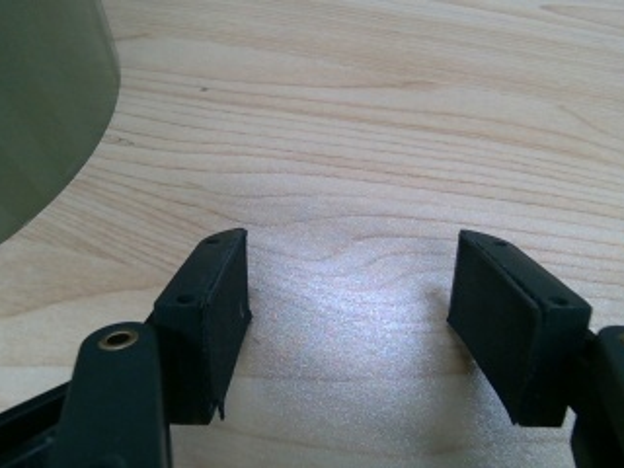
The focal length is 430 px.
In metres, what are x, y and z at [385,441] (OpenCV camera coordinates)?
(0.016, 0.046, 0.094)

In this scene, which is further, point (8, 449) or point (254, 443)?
point (254, 443)

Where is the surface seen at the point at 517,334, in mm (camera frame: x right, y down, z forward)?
(34, 16, 69)

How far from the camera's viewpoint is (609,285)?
113 millimetres

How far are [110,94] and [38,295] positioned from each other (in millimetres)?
71

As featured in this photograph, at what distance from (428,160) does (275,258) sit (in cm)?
5.9

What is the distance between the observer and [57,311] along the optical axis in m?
0.11

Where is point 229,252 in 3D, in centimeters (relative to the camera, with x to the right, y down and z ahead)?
(-1.6, 0.4, 8.4)

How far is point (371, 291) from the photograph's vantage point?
0.11 m

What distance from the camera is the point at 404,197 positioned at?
128 mm

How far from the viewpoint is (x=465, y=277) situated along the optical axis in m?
0.09

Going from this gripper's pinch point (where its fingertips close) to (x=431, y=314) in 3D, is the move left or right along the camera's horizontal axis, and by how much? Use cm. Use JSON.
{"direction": "right", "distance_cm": 2.1}

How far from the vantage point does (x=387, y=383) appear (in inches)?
3.97

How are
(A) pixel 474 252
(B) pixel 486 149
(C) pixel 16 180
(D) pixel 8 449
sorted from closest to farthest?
(D) pixel 8 449
(A) pixel 474 252
(C) pixel 16 180
(B) pixel 486 149

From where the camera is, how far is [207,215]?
0.12m

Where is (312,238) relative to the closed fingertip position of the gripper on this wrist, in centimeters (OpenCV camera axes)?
(-0.9, -0.5, 0.9)

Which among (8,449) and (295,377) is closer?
(8,449)

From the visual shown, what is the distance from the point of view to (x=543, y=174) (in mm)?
133

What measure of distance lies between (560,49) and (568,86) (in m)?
0.02

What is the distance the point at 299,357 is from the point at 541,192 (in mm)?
89

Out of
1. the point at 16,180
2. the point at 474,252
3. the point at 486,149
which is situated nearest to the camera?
the point at 474,252

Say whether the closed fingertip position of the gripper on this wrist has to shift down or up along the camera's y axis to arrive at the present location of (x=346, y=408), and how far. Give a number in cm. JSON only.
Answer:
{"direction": "down", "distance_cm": 3.4}

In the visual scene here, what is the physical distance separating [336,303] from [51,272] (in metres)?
0.08

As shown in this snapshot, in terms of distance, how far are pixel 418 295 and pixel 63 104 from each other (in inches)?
4.42

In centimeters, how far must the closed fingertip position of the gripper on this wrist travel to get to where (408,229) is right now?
2.2

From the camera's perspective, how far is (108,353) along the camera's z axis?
0.207 ft

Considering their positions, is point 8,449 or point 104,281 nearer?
point 8,449
